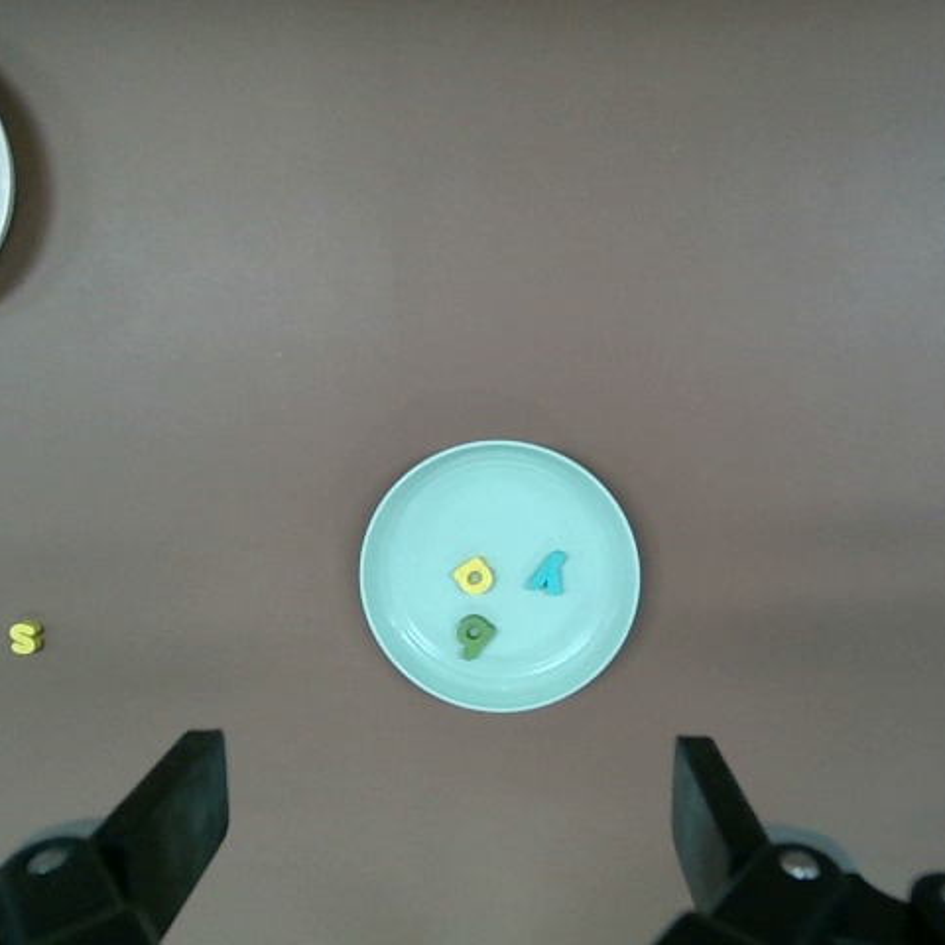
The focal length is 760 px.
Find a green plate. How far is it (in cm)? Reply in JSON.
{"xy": [508, 503], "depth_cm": 54.9}
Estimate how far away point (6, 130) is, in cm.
53.4
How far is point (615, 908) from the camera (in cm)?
60.0
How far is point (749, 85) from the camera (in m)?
0.51
